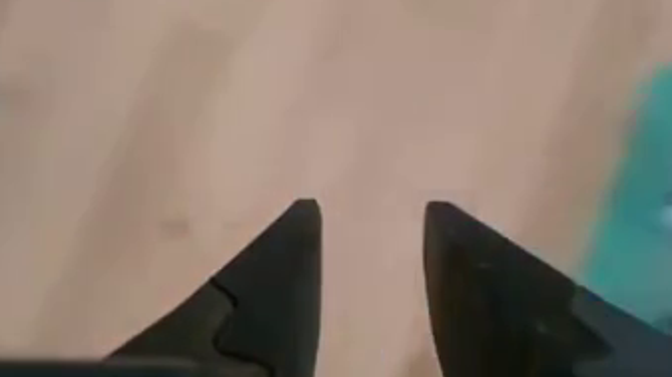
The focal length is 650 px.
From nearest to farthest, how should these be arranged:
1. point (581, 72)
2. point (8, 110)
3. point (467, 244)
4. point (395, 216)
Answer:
point (467, 244) → point (8, 110) → point (395, 216) → point (581, 72)

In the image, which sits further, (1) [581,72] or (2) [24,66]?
(1) [581,72]

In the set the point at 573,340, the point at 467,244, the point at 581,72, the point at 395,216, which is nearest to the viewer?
the point at 573,340

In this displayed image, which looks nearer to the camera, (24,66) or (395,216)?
(24,66)

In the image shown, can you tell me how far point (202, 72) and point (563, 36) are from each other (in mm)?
275

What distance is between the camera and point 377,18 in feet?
1.469

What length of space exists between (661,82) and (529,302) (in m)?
0.511

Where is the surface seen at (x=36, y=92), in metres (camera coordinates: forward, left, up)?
(0.386, 0.184, 0.059)

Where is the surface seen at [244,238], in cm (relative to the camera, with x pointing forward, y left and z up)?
(42.4, 6.0, -3.2)

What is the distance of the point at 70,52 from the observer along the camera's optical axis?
1.284 ft

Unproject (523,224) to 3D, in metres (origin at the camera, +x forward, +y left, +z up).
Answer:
(0.482, -0.137, -0.025)

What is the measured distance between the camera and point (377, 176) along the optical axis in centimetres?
44.9

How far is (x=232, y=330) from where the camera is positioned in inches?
2.55

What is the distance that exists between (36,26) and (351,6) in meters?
0.206

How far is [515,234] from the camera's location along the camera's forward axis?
480 millimetres

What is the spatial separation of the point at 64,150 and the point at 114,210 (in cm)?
4.8

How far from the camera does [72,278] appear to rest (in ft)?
1.294

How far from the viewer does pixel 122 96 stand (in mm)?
401

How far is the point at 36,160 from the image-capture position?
387 mm

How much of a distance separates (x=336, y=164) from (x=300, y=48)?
0.270ft

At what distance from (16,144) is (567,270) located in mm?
391

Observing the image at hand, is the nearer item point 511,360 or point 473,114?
point 511,360

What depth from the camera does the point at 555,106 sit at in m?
0.489
